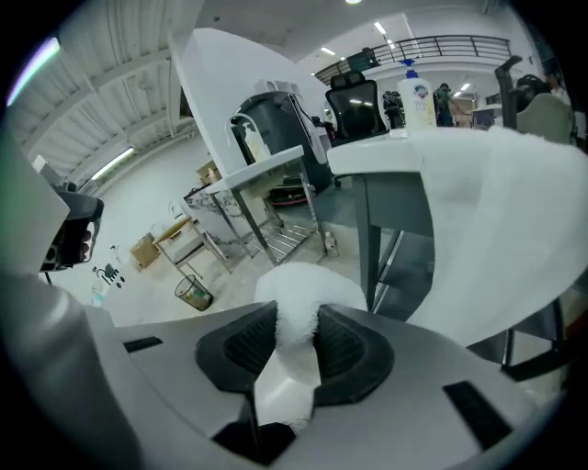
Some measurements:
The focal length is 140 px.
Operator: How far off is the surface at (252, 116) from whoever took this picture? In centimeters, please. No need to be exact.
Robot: About 95 centimeters
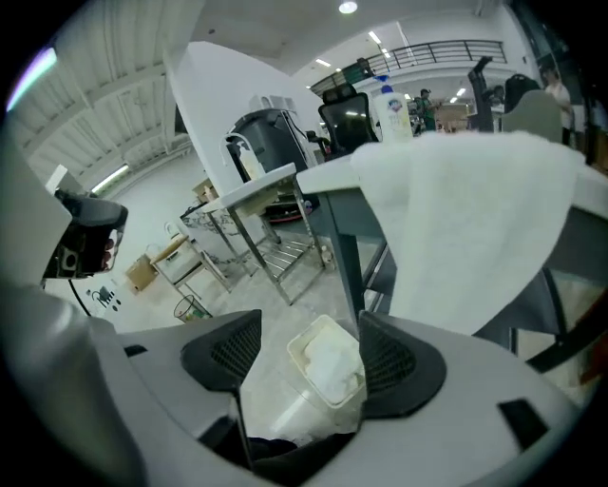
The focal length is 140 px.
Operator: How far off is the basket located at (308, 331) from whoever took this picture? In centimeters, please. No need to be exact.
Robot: About 66 centimeters
